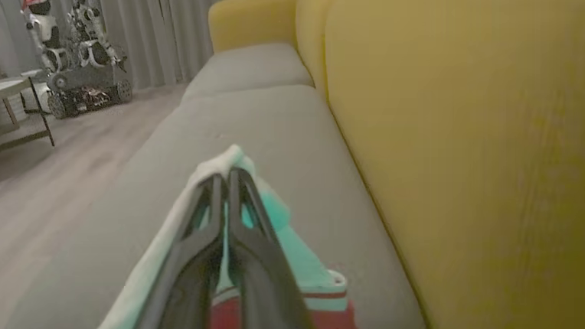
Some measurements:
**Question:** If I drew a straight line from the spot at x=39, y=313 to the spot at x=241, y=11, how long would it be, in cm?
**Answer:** approx 245.2 cm

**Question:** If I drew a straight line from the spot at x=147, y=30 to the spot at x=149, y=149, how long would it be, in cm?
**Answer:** approx 289.2 cm

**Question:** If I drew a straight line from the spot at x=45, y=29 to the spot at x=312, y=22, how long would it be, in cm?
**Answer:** approx 269.5 cm

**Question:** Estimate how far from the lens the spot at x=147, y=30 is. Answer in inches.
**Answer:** I'd estimate 131.7 in.

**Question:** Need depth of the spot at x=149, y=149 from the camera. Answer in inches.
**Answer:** The depth is 36.5 in.

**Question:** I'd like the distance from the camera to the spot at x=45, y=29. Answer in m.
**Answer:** I'd estimate 2.953 m.

